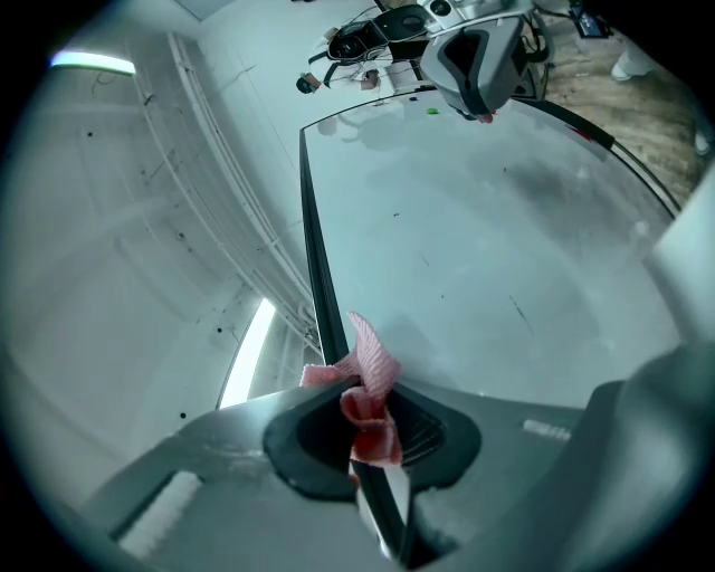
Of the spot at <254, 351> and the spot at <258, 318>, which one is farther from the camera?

the spot at <258, 318>

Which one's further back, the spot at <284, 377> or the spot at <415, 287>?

the spot at <284, 377>

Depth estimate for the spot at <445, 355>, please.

10.9 cm

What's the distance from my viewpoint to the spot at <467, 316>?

11.3 cm

